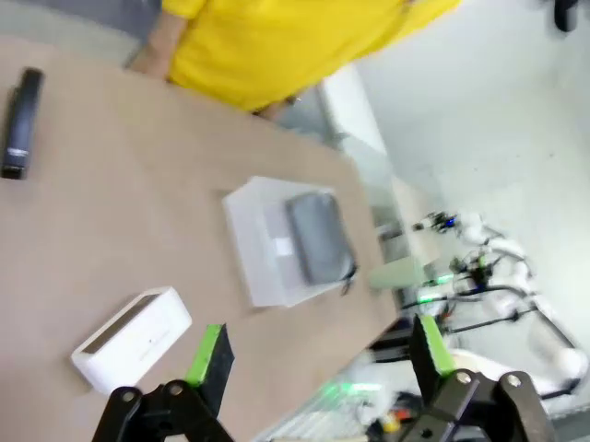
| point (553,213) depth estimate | 249.3 cm. |
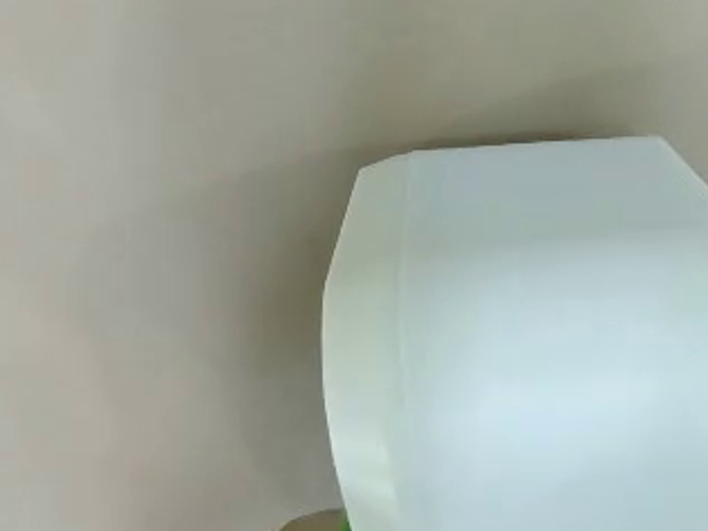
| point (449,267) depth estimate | 8.4 cm. |
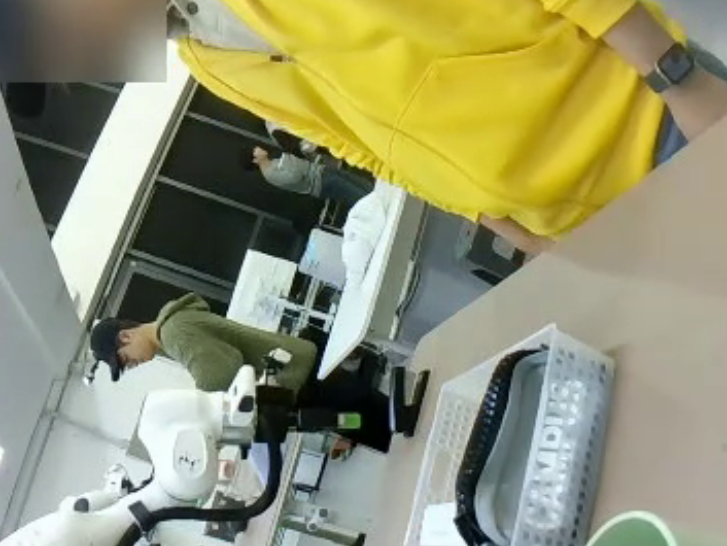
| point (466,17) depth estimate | 75.3 cm. |
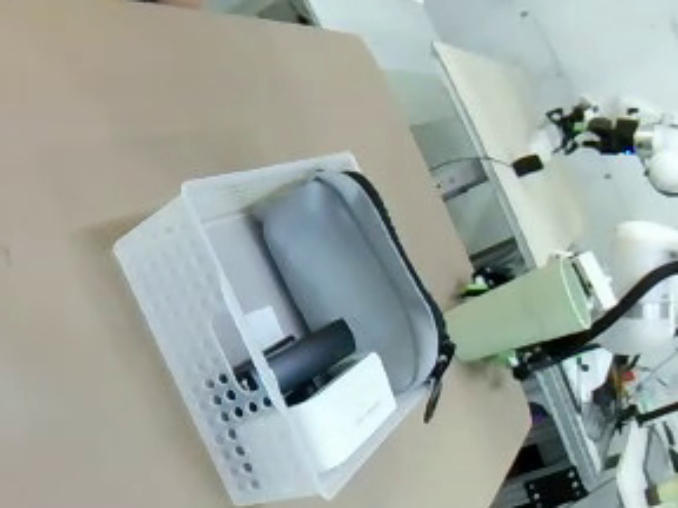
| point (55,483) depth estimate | 41.9 cm. |
